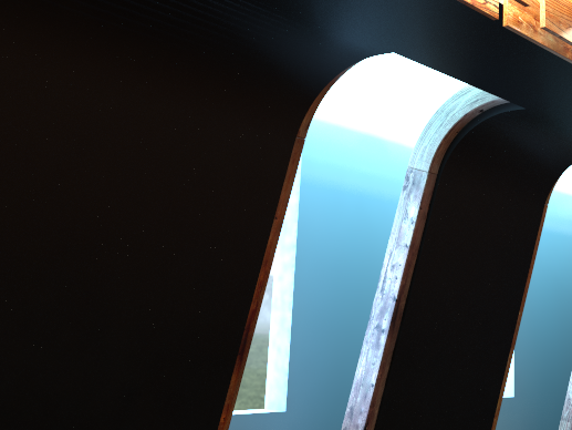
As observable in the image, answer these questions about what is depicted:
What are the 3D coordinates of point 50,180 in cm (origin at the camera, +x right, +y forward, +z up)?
(-102, 435, 16)

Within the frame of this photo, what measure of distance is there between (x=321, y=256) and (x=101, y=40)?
3.49 m

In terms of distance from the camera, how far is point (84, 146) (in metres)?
4.43

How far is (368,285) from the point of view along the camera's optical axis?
7.86 m

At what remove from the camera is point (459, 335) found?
7.11 meters

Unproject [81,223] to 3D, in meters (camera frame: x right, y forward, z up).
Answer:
(-0.91, 4.52, -0.03)

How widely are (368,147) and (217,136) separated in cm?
312

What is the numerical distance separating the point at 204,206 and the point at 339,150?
2.76m

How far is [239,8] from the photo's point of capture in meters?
4.42

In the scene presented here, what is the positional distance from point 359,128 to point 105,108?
3658mm

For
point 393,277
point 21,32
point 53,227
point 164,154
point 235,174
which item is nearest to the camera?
point 21,32

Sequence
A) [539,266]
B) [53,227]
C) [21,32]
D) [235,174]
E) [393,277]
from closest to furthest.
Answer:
[21,32]
[53,227]
[235,174]
[393,277]
[539,266]

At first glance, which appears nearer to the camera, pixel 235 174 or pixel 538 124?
pixel 235 174

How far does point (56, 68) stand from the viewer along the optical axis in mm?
4217

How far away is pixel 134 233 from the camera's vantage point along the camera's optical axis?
4755 millimetres

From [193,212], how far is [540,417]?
614cm

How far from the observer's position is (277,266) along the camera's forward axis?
7.31m

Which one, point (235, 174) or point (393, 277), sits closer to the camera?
point (235, 174)

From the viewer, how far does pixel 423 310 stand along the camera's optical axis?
6694 mm

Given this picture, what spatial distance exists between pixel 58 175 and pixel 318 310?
11.1 ft

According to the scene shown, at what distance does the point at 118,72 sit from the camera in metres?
4.44

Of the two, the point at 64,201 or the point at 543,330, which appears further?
the point at 543,330

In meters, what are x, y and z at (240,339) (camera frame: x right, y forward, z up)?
(-0.24, 5.46, -0.66)
